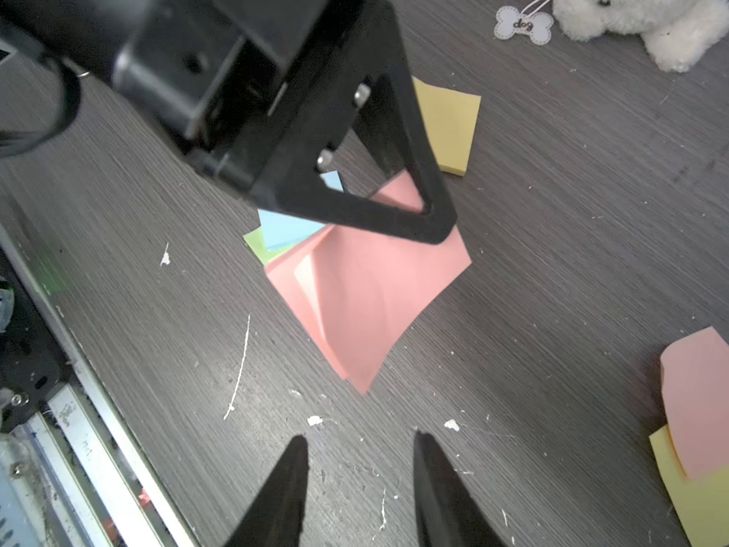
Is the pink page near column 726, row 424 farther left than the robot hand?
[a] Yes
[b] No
[b] No
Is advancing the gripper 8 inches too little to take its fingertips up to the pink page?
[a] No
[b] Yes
[a] No
